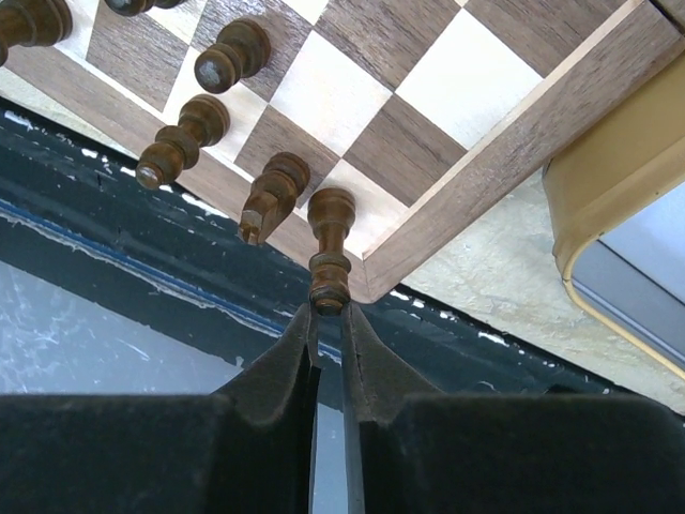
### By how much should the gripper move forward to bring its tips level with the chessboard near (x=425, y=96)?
47 mm

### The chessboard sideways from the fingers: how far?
29 mm right

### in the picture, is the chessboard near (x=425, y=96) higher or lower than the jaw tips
higher

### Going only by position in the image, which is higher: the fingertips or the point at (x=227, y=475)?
the fingertips

